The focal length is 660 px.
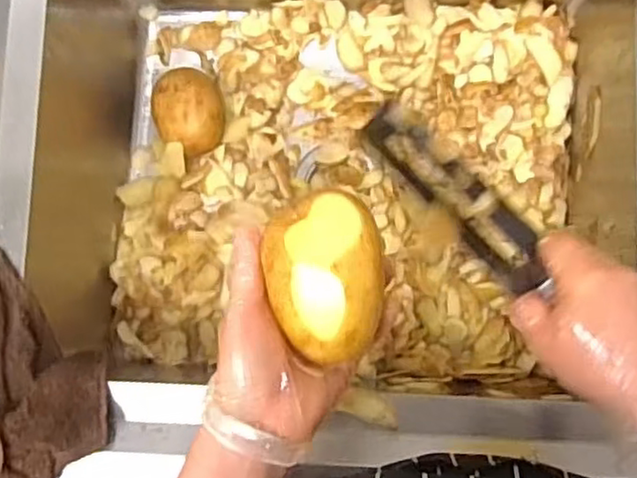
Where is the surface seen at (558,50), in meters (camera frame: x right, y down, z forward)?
(0.267, -0.210, 0.737)

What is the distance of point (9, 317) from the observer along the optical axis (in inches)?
21.42

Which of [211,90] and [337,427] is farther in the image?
[211,90]

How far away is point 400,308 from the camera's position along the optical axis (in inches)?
27.87

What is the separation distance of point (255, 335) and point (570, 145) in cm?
49.3

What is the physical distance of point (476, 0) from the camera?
743mm

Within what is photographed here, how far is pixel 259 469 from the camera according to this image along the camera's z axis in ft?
1.211

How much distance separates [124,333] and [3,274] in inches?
8.84

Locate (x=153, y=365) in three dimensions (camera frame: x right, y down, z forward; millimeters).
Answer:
(-189, 145, 755)

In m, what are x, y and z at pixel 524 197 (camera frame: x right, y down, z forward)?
(0.228, -0.046, 0.727)

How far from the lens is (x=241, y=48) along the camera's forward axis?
80.0 centimetres

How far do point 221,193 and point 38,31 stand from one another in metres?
0.260

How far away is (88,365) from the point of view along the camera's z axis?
0.546 m

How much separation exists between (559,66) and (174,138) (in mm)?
433

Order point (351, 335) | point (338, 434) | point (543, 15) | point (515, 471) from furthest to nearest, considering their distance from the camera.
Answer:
point (543, 15), point (338, 434), point (515, 471), point (351, 335)

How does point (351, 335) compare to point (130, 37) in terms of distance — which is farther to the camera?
point (130, 37)

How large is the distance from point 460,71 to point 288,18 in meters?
0.212

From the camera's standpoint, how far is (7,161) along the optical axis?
56.3cm

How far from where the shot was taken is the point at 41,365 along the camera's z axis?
55.5 cm

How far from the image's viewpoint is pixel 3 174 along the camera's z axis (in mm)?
561

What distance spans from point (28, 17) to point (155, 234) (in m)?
0.262

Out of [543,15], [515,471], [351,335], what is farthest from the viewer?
[543,15]
